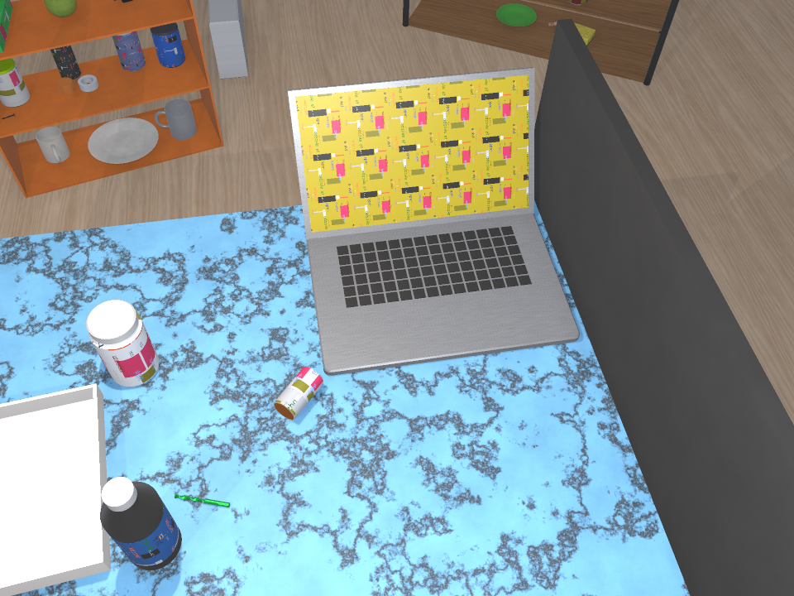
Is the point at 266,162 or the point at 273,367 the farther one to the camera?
the point at 266,162

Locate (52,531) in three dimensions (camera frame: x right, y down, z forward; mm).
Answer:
(-387, 262, 833)

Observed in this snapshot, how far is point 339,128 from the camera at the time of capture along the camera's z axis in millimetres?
1035

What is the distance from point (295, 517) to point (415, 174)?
50.7cm

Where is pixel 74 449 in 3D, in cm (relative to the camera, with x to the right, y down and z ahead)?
(-38.9, 18.2, 89.3)

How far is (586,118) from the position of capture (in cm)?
92.1

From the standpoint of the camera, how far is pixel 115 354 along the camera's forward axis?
0.883 m

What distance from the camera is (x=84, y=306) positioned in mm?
1024

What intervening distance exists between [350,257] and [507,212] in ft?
0.823

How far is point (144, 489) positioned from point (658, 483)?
56.3 centimetres

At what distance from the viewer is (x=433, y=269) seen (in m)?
1.060

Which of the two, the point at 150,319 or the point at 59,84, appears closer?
the point at 150,319

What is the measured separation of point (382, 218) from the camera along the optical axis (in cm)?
109.5

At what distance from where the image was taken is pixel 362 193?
107.6 cm

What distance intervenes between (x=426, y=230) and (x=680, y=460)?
0.490 m

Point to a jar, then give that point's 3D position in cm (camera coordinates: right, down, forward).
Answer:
[122,343], at (-32.4, 5.3, 87.6)

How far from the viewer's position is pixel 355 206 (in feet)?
3.548

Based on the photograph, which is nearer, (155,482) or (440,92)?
(155,482)
